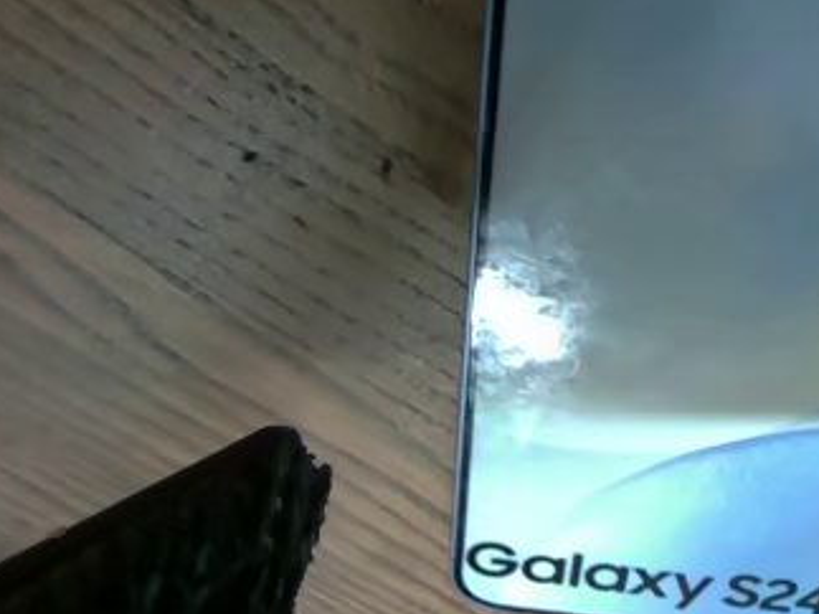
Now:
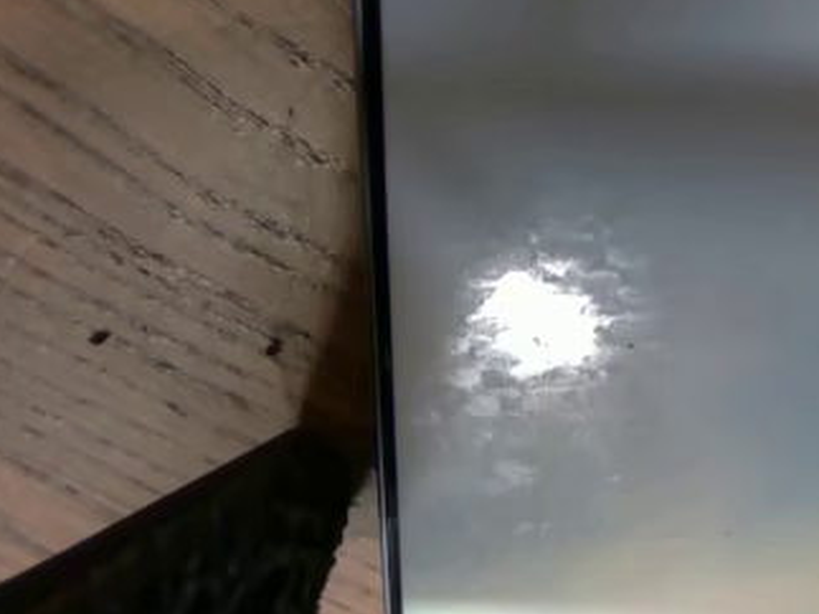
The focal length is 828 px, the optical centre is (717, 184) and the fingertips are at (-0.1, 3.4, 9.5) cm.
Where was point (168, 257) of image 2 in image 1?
[312, 89]
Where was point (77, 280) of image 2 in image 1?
[237, 107]
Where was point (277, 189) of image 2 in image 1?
[404, 33]
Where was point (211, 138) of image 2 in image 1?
out of view
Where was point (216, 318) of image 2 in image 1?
[344, 142]
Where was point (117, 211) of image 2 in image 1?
[278, 49]
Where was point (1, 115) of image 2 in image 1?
out of view
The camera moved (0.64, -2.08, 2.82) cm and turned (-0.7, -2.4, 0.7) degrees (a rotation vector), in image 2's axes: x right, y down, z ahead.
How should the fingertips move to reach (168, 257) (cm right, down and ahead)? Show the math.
Same point in image 1: (312, 89)
Lens distortion: small
Corrected for the turn = (312, 89) rotated by (0.7, 2.4, -0.7) degrees = (352, 85)
Shift in x = 352 - 168 = 184 px
Pixels from centre = 352 - 717 = -365 px
Depth = (focal length × move right - pixels from centre × move ahead) / shift = (828 × 0.64 - (-365) × 2.82) / 184 = (529.92 - (-1029.3)) / 184 = 1559.22 / 184 = 8.5 cm
Right of the camera = (x - centre x) × depth / focal length = (168 - 717) × 8.5 / 828 = -5.6 cm
Down from the camera = (y - centre y) × depth / focal length = (257 - 184) × 8.5 / 828 = 0.7 cm
From the fingertips = (right, down, depth) - fingertips = (-5.6, 0.7, 8.5) - (-0.1, 3.4, 9.5) = (-5.5, -2.7, -1.0) cm
Between the fingers? no
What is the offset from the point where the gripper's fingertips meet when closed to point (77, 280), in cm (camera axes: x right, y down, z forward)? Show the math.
Same point in image 1: (237, 107)
Lens distortion: small
Corrected for the turn = (237, 107) rotated by (0.7, 2.4, -0.7) degrees = (281, 104)
Shift in x = 281 - 77 = 204 px
Pixels from centre = 281 - 717 = -436 px
Depth = (focal length × move right - pixels from centre × move ahead) / shift = (828 × 0.64 - (-436) × 2.82) / 204 = (529.92 - (-1229.52)) / 204 = 1759.44 / 204 = 8.6 cm
Right of the camera = (x - centre x) × depth / focal length = (77 - 717) × 8.6 / 828 = -6.6 cm
Down from the camera = (y - centre y) × depth / focal length = (280 - 184) × 8.6 / 828 = 1.0 cm
From the fingertips = (right, down, depth) - fingertips = (-6.6, 1.0, 8.6) - (-0.1, 3.4, 9.5) = (-6.5, -2.4, -0.9) cm
Between the fingers? no
